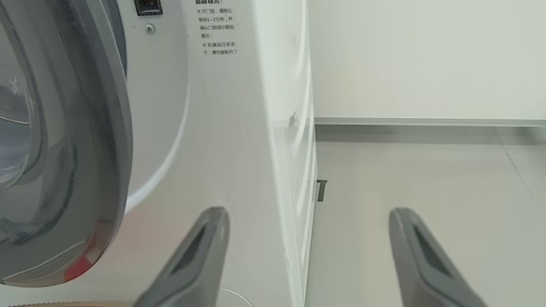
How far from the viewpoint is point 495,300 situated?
603 mm

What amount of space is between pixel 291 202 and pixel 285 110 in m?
0.104

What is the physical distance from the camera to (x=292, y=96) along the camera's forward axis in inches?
19.01

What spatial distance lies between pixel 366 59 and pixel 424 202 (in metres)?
0.341

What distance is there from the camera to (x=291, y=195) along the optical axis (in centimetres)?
46.1

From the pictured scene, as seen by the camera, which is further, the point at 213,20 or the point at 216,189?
the point at 216,189

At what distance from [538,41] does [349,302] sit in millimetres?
665

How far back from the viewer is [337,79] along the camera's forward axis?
96.9 cm

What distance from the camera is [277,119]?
1.298ft

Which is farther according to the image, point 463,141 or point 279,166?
point 463,141

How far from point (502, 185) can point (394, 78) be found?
0.331 metres

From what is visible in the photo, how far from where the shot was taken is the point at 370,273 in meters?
0.671

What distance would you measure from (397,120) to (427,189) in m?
0.204

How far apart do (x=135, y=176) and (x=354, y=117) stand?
2.227 ft

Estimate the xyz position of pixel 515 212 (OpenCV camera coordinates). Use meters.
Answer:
(0.473, 0.115, 0.776)

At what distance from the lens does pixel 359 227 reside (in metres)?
0.777

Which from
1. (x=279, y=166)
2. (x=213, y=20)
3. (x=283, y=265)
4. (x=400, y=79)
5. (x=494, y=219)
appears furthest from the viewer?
(x=400, y=79)

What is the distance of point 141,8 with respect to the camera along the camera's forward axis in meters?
0.351

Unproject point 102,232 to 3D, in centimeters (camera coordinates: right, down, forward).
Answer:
(-14.0, 6.5, 34.1)

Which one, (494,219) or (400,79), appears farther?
(400,79)

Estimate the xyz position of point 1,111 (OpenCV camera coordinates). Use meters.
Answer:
(-0.302, -0.046, 0.471)

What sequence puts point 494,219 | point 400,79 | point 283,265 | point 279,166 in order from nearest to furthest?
point 279,166 → point 283,265 → point 494,219 → point 400,79

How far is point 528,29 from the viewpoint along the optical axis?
0.829 m
